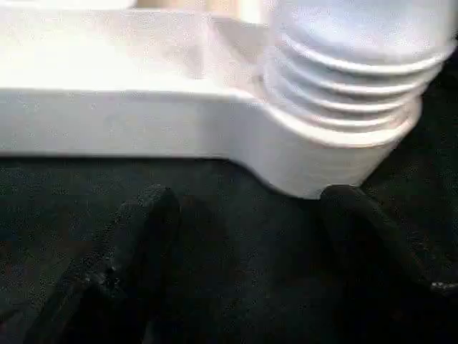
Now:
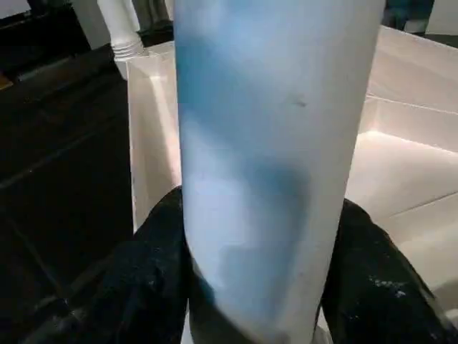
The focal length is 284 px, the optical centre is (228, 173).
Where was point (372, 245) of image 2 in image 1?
on the gripper
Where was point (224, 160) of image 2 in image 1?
out of view
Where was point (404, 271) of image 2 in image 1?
on the gripper
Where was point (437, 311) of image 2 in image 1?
on the gripper
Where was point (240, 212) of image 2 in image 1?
out of view
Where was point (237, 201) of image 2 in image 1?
out of view
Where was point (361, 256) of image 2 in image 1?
out of view
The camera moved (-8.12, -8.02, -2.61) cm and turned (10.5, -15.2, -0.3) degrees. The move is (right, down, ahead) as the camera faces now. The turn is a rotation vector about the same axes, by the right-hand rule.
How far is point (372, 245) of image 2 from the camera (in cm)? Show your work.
In image 1: it moves with the camera, so can't triangulate
Estimated depth: about 7.1 cm
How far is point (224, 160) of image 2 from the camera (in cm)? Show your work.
In image 1: out of view, so can't triangulate
Estimated depth: about 5.9 cm
